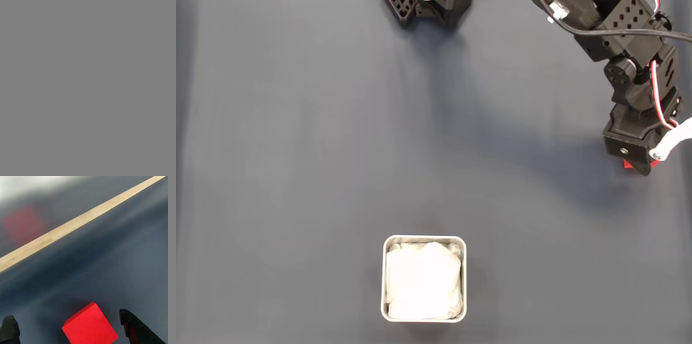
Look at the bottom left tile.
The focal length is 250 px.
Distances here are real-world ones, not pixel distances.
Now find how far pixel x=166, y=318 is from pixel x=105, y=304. 51 mm
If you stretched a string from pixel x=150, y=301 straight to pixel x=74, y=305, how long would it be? 62 mm
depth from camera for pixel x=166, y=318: 191 mm
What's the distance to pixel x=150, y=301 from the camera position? 196 mm
